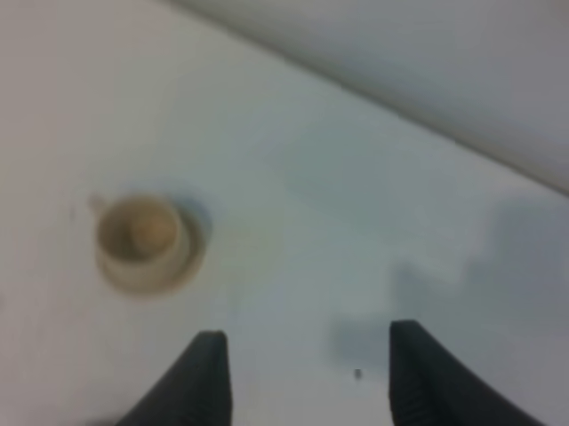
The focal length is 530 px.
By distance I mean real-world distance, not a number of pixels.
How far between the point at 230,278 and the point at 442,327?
14.7 cm

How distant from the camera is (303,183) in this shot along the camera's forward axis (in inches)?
16.20

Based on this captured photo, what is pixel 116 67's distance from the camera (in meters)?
0.45

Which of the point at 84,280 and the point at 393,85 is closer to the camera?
the point at 84,280

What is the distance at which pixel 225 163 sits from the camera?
0.42 m

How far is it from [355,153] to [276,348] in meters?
0.17

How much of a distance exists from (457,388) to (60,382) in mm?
313

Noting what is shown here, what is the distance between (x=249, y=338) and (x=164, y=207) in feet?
0.34

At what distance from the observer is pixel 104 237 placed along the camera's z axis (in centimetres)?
36.5

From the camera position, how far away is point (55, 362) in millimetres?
346

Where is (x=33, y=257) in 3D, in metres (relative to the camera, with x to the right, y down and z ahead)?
(-0.174, 0.029, 0.377)

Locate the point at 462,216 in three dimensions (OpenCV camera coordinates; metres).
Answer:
(0.134, 0.000, 0.402)

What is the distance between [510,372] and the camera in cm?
34.8

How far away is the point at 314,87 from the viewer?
460 mm

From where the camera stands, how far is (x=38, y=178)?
1.326 feet

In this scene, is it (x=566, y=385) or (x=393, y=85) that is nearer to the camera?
(x=566, y=385)

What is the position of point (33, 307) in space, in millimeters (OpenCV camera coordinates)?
(-167, 61, 362)

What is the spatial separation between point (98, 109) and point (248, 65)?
131mm

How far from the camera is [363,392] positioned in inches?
13.36

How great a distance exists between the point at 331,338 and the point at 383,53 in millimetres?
254

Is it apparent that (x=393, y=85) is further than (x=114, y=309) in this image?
Yes
